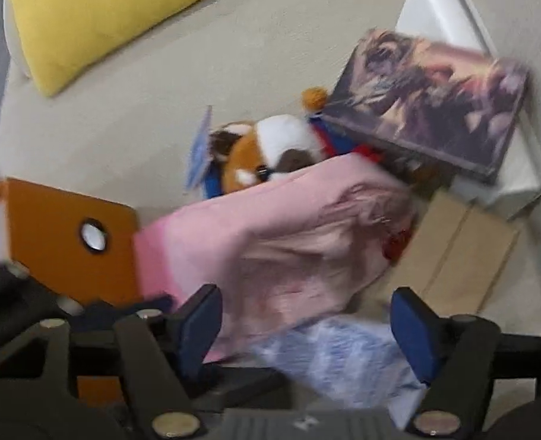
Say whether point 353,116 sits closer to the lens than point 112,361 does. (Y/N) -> N
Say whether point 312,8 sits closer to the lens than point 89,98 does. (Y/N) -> Y
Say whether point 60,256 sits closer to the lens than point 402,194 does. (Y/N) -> N
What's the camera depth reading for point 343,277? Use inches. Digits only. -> 9.0
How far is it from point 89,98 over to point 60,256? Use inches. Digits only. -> 9.0
